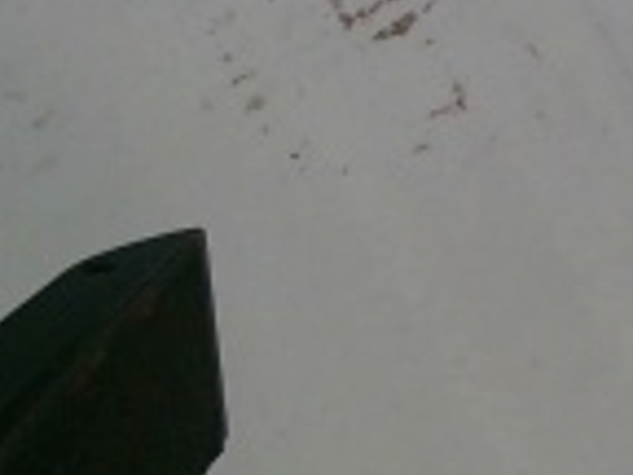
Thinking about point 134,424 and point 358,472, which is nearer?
point 134,424

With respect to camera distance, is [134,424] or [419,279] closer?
[134,424]

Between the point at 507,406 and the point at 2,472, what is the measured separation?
0.809 feet

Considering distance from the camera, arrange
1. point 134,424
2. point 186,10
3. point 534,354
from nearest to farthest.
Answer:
1. point 134,424
2. point 534,354
3. point 186,10

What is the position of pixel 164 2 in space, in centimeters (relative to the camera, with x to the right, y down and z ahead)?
(-4.9, -8.0, 34.5)

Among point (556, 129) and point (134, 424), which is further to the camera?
point (556, 129)

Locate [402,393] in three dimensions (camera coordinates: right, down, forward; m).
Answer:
(0.028, 0.049, 0.304)

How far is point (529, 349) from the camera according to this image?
0.300m

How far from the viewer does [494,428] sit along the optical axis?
11.69 inches

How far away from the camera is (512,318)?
30.3cm

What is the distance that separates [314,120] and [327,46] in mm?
27

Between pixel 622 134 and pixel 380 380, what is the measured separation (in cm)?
11.5

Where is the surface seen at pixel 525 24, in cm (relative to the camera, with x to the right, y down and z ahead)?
(7.2, -7.4, 32.5)

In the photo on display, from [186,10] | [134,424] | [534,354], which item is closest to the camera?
[134,424]

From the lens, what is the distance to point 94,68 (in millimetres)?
342

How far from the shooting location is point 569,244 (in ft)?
1.004

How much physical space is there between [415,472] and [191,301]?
21.8 cm

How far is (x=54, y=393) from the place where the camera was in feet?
0.242

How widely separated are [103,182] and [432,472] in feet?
0.463

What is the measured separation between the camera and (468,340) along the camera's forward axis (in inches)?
11.98

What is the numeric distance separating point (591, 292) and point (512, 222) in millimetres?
35

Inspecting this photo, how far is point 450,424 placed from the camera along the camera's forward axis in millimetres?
299

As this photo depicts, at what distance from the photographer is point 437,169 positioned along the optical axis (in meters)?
0.318
